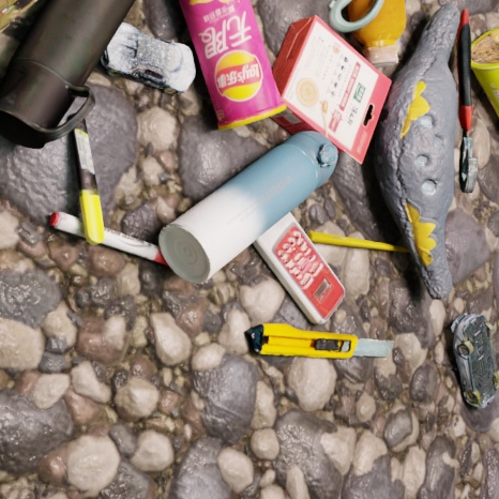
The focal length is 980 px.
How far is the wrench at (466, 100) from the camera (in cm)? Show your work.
Edges: (465, 10), (468, 193)
Actual size across the view: about 21.8 cm
Apparent size = sqrt((468 - 465)^2 + (193 - 10)^2) = 183 px
Distance from the camera = focal length * actual size / apparent size = 980 * 21.8 / 183 = 116.7 cm
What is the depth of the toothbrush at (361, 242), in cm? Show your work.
Edges: (308, 236), (405, 249)
Actual size across the view: about 11.1 cm
Apparent size = sqrt((405 - 308)^2 + (249 - 236)^2) = 98 px
Distance from the camera = focal length * actual size / apparent size = 980 * 11.1 / 98 = 111.0 cm
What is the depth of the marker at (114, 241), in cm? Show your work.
Edges: (48, 217), (162, 256)
Actual size across the view: about 11.1 cm
Apparent size = sqrt((162 - 48)^2 + (256 - 217)^2) = 120 px
Distance from the camera = focal length * actual size / apparent size = 980 * 11.1 / 120 = 90.7 cm
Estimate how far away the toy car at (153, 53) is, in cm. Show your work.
Edges: (108, 44), (195, 76)
Actual size across the view: about 8.9 cm
Apparent size = sqrt((195 - 108)^2 + (76 - 44)^2) = 93 px
Distance from the camera = focal length * actual size / apparent size = 980 * 8.9 / 93 = 93.8 cm
